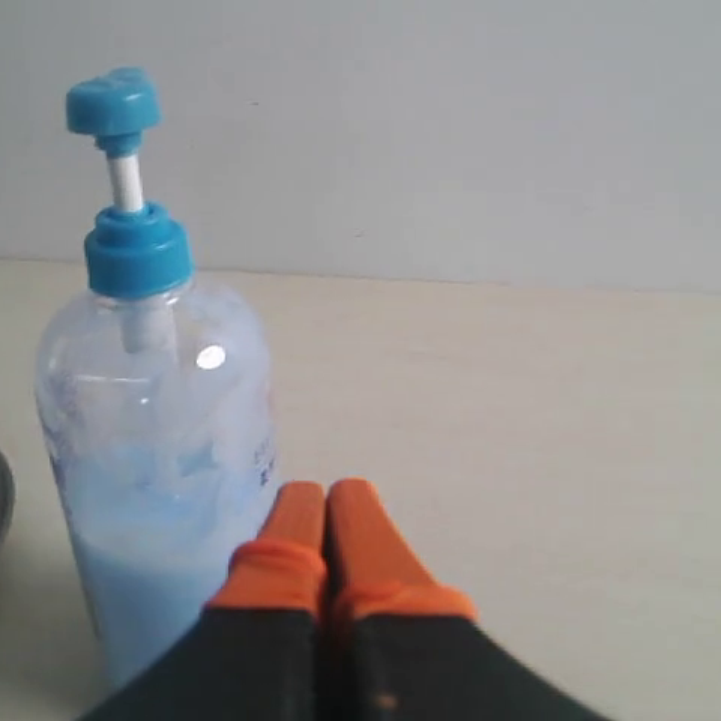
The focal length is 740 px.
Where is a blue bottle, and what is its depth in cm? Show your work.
Pixel: (161, 451)
Edge pixels: (36, 399), (263, 340)
Apparent size = sqrt((263 - 36)^2 + (399 - 340)^2) = 235 px
True size ≈ 8.2 cm
Distance from the camera = focal length * true size / apparent size = 740 * 8.2 / 235 = 25.8 cm
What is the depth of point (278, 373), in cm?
58.2
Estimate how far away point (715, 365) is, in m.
0.567
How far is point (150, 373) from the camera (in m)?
0.255
